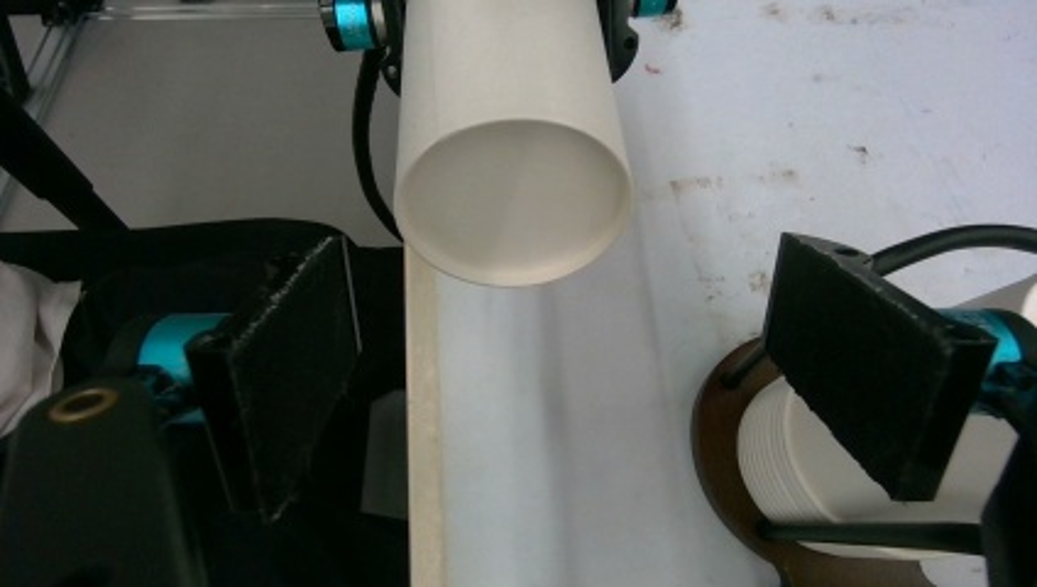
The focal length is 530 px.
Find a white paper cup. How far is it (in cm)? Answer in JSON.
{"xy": [512, 172], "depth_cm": 11.5}
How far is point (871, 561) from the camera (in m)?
0.217
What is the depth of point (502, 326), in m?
0.274
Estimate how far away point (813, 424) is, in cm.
17.9
